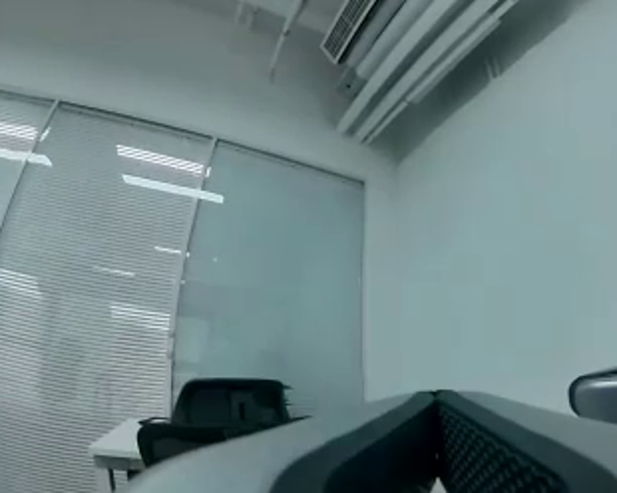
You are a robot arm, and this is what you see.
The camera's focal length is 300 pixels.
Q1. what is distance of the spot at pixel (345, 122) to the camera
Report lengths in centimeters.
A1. The camera is 240.4 cm from the spot at pixel (345, 122).

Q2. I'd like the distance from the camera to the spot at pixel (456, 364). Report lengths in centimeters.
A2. About 147.2 cm.

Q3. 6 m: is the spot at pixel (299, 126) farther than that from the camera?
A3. no

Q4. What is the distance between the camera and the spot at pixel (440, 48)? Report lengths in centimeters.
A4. Roughly 158.2 cm from the viewpoint.

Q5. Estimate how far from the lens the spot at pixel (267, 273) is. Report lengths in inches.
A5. It's 78.1 in away.

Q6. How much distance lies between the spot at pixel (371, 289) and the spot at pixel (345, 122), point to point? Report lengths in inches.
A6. Just about 54.1 in.

